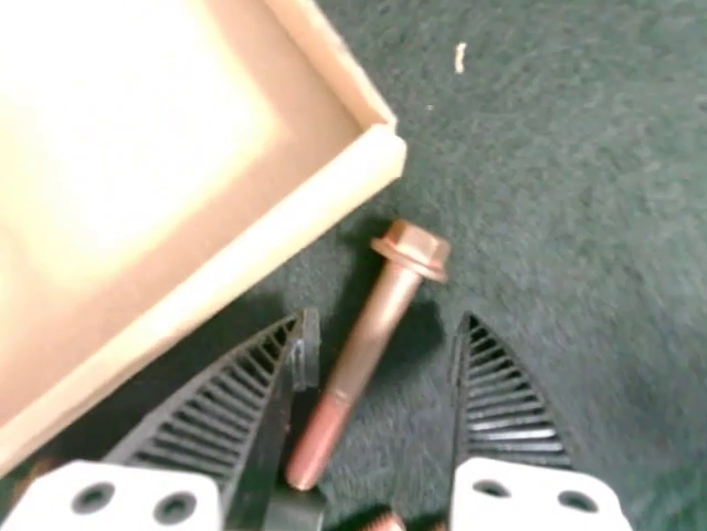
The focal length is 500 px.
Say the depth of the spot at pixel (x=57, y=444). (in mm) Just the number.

126

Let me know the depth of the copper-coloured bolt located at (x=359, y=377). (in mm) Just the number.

115

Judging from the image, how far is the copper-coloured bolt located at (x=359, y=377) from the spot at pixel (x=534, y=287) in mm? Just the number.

44

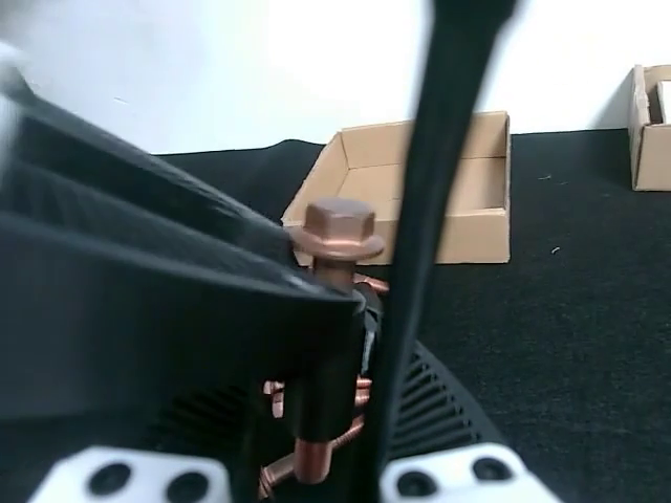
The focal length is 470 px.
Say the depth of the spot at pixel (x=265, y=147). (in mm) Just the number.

565

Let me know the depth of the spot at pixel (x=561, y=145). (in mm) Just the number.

430

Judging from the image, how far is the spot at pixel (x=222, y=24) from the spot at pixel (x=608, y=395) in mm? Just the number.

455

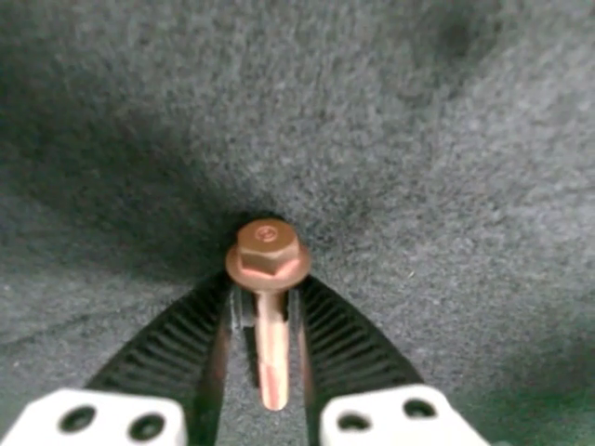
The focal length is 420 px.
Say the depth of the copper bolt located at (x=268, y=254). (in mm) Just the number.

109

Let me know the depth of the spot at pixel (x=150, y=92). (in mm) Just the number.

104

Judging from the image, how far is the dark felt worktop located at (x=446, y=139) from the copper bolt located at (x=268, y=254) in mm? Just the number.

59

